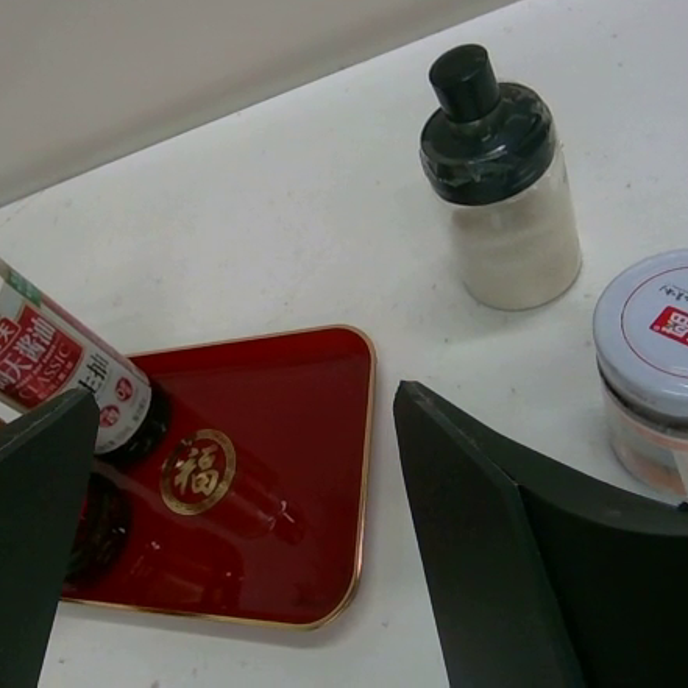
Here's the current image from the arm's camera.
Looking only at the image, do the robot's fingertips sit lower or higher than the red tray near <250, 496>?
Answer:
higher
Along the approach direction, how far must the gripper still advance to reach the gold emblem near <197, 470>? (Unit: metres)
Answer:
0.092 m
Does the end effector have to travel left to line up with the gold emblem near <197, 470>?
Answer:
yes
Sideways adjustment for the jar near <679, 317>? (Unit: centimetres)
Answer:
14.4 cm right
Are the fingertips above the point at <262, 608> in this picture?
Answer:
yes
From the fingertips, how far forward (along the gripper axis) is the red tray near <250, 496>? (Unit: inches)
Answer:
2.7 in
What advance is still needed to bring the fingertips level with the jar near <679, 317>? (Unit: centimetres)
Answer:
4.9 cm
